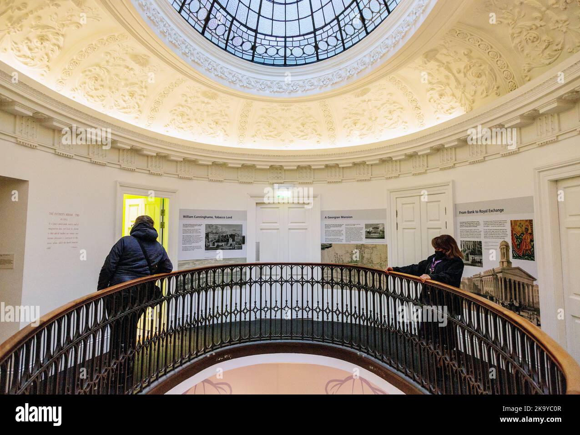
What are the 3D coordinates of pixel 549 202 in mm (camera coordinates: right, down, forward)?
(3679, -209, 3584)

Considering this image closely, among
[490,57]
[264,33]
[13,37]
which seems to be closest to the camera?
[13,37]

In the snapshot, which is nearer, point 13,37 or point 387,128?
point 13,37

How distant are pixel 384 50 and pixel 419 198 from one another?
2966mm

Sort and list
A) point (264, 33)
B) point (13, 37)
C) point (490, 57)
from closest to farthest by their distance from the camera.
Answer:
point (13, 37) → point (490, 57) → point (264, 33)

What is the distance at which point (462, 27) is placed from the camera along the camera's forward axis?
12.9 feet

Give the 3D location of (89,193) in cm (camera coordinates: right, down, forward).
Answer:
(-366, -44, 454)

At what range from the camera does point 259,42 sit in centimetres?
590

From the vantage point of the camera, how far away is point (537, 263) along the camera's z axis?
3.71 metres

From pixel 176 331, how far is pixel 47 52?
4.77 meters

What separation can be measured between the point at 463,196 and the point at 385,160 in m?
1.80

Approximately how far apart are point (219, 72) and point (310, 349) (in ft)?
19.1

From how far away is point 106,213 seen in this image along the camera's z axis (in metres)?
4.81

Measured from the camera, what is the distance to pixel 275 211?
6802 mm

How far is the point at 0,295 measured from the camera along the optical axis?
370cm

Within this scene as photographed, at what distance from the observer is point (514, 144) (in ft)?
13.3

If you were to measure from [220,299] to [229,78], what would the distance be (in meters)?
5.25

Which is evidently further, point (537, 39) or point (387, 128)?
point (387, 128)

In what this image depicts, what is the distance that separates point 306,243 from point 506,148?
442cm

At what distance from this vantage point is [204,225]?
20.3 feet

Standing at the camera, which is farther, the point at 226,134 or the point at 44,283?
the point at 226,134

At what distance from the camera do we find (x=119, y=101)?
5077 millimetres

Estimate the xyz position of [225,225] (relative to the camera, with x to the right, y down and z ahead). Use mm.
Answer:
(-1644, 193, 6390)
